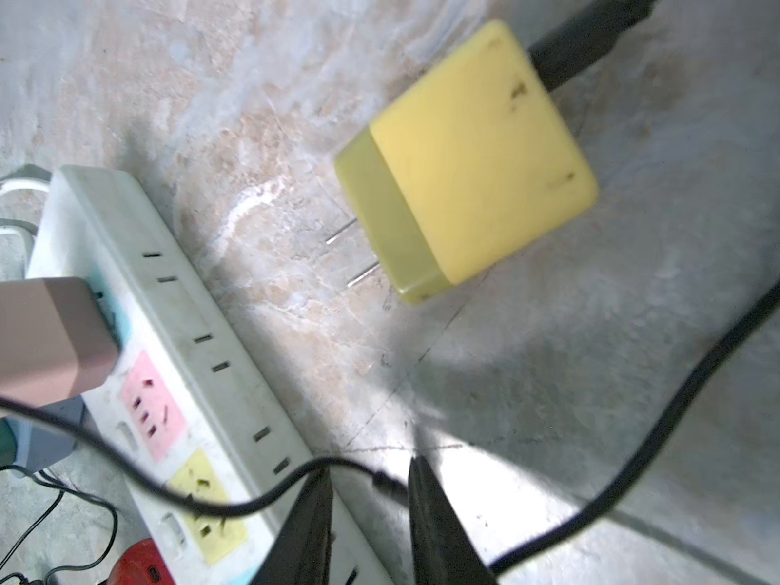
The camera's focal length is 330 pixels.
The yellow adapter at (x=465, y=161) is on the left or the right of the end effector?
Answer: Confirmed: right.
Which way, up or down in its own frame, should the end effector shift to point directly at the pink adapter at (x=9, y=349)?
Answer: You'd move up.
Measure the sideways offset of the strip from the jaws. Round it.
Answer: Roughly 3 in left.
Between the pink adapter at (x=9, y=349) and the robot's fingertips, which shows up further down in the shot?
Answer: The robot's fingertips are further down in the shot.
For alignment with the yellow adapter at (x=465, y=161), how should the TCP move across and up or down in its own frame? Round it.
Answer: You'd move 1 in right and 3 in up.
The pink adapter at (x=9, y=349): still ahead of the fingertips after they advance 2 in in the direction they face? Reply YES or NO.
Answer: NO
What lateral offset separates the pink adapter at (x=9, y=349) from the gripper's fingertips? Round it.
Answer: Maybe 5 in left.
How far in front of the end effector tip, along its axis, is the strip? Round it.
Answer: Something like 2 in.
